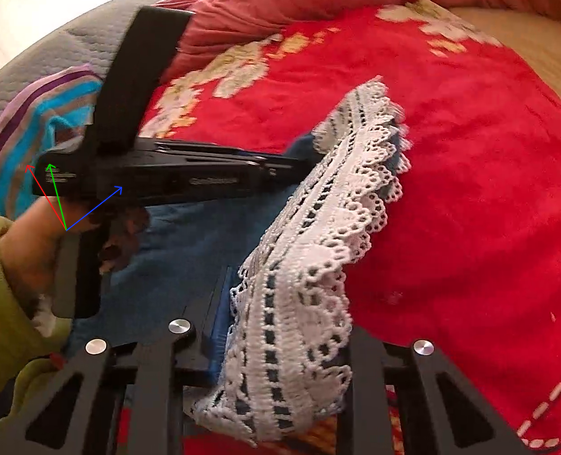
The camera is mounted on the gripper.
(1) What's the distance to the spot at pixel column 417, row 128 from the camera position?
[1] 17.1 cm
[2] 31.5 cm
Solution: 1
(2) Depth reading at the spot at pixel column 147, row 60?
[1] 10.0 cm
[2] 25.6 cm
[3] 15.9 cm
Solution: 1
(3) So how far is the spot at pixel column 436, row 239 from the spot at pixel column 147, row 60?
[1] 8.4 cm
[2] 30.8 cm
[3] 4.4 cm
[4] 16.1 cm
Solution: 4
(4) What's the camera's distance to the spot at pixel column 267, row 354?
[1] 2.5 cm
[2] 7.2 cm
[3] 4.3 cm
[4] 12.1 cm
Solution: 2
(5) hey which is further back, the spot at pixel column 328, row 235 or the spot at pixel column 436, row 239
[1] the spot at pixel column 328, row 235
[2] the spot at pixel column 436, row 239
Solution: 2
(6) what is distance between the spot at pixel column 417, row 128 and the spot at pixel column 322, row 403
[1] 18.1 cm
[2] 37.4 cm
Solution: 1
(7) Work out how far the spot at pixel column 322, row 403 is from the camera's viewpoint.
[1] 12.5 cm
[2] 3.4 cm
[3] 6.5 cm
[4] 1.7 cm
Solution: 3
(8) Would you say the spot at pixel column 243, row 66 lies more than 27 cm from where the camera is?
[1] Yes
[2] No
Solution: 1
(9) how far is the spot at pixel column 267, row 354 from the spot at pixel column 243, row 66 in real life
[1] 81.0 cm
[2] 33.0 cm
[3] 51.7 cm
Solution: 3
